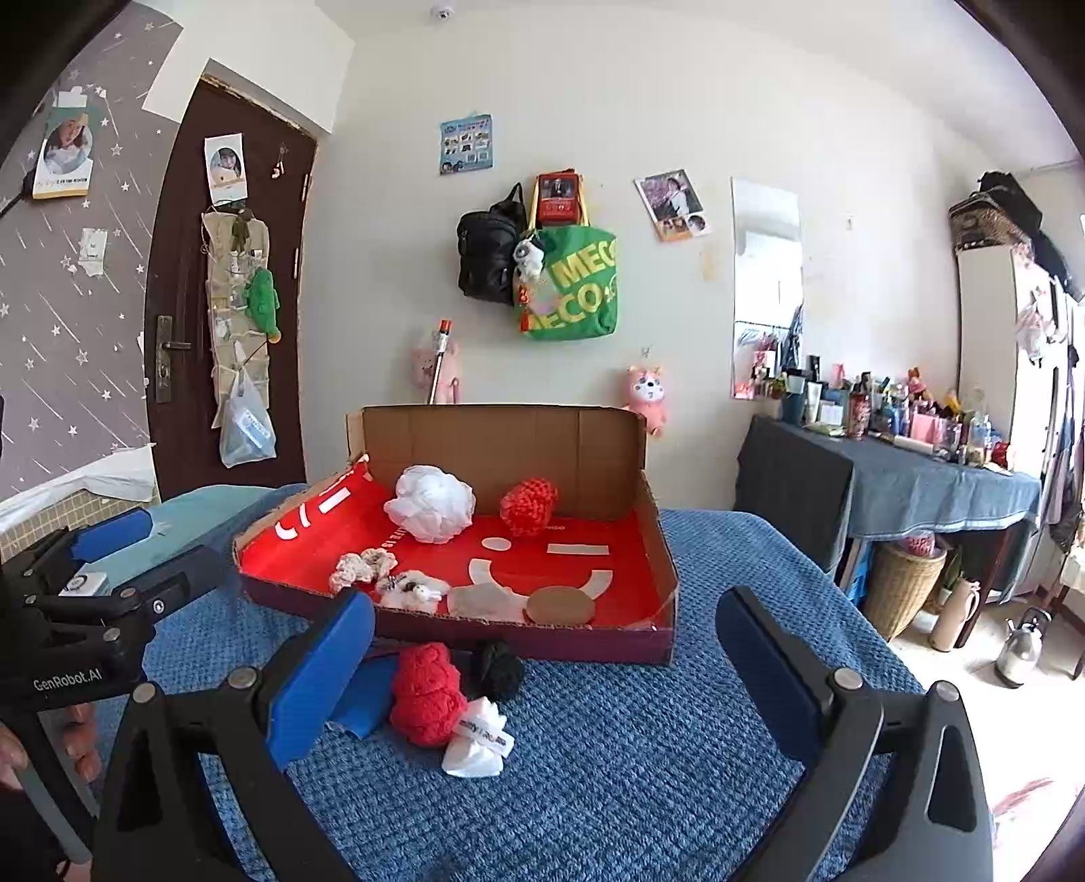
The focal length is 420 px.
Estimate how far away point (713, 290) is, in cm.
130.1
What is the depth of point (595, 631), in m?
0.244
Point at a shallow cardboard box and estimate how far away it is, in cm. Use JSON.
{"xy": [589, 451], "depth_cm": 48.3}
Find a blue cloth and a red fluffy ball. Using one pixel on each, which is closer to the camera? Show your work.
Blue cloth: pixel (638, 770), depth ≈ 17.8 cm
Red fluffy ball: pixel (529, 503), depth ≈ 43.9 cm
Compare the depths: 17.8 < 43.9
Answer: blue cloth
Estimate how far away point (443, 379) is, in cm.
139.0
